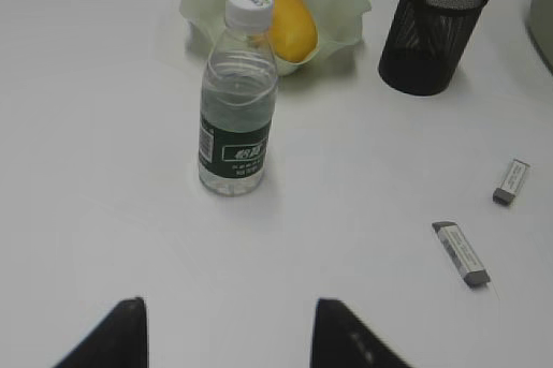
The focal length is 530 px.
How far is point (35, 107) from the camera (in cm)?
52.1
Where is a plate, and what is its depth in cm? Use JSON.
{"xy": [340, 6], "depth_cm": 60.9}
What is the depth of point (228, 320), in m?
0.382
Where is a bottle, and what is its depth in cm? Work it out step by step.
Location: (237, 97)
Endpoints: (202, 87), (275, 95)
Size in the image = √((275 − 202)² + (95 − 87)²) = 73 px
Physical size ≈ 5.4 cm
Depth = focal length × physical size / size in the image = 530 × 5.4 / 73 = 39.2 cm
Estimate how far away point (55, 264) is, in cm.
40.5
